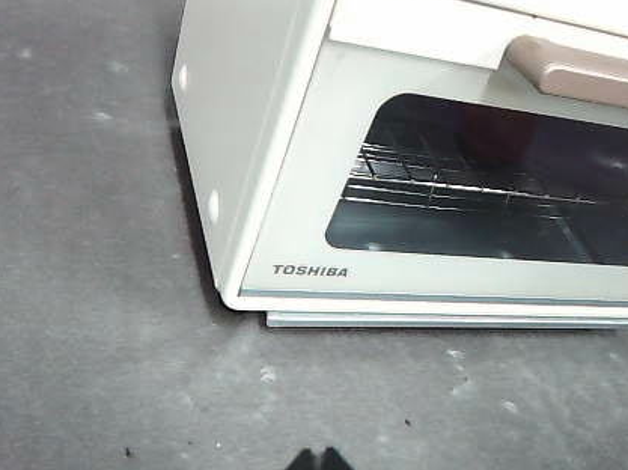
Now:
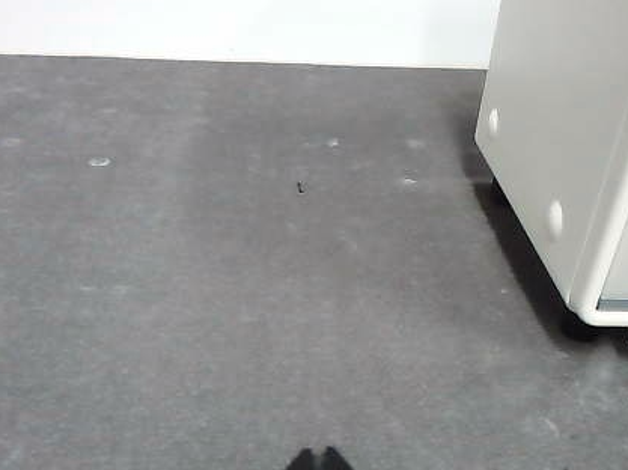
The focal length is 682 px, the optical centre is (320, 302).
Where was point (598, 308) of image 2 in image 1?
[239, 295]
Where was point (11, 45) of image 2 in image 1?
out of view
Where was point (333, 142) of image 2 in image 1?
[24, 53]
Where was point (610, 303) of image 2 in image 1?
[249, 292]
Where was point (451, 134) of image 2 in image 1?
[158, 60]
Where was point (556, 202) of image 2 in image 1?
[215, 192]
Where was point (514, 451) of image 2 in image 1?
[148, 427]
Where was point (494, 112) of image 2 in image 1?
[184, 67]
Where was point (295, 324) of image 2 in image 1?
out of view
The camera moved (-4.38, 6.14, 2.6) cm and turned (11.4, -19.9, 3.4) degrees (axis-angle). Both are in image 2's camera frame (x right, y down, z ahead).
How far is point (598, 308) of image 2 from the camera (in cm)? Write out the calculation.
Match in image 1: (239, 295)
Lens distortion: small
Without the rotation = (239, 295) rotated by (-11.4, 19.9, -3.4) degrees = (484, 433)
Parallax in y = 433 - 308 = 125 px
Pixels from centre = 433 - 302 = 131 px
Depth = (focal length * move down - pixels from centre * move ahead) / parallax = (682 * 6.14 - 131 * 2.6) / 125 = (4187.48 - 340.6) / 125 = 3846.88 / 125 = 30.8 cm
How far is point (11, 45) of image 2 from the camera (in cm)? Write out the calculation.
Match in image 1: out of view, so can't triangulate
Depth by eye: about 67.9 cm
